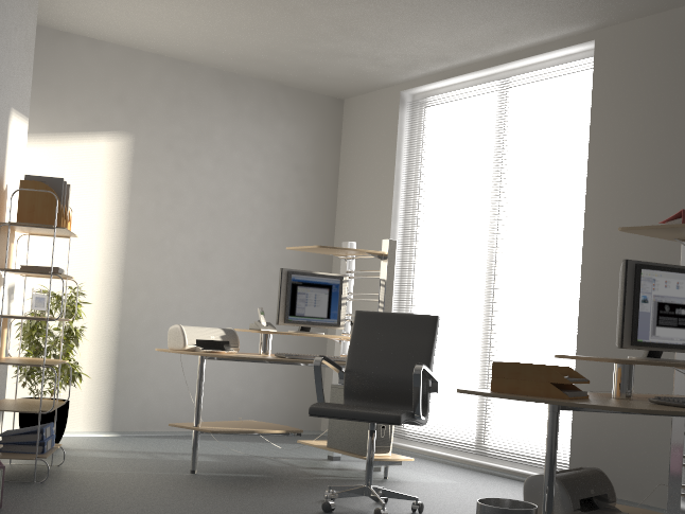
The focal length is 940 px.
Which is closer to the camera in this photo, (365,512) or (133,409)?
(365,512)

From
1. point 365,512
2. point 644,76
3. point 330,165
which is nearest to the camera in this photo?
point 365,512

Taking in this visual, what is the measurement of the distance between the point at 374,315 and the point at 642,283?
1.70 m

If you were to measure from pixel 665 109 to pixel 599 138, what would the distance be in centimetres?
49

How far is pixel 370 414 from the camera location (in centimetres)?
461

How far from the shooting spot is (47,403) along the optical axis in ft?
17.8

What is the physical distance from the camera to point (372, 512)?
4.81 metres

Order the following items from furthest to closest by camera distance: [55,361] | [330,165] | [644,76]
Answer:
[330,165] > [644,76] > [55,361]

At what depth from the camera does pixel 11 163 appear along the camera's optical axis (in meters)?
5.59

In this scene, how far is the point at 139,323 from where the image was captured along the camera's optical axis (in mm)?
7285

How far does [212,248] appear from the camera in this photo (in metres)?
7.67

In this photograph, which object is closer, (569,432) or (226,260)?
(569,432)

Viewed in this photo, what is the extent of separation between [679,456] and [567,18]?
2934 millimetres

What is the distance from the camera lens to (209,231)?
766 cm

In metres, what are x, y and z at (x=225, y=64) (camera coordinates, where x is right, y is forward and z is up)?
(-0.94, 7.59, 1.54)

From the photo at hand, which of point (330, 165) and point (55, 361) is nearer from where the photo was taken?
point (55, 361)

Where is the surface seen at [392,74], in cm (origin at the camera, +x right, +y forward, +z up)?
(40, 757, 145)

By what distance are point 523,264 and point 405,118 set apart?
1.80 m

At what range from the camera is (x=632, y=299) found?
396 centimetres

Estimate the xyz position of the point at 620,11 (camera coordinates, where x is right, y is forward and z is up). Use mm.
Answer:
(1698, 5825, 1499)

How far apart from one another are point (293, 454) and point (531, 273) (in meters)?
2.16

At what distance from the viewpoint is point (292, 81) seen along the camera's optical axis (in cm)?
797

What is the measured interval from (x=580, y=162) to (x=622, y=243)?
0.70 m
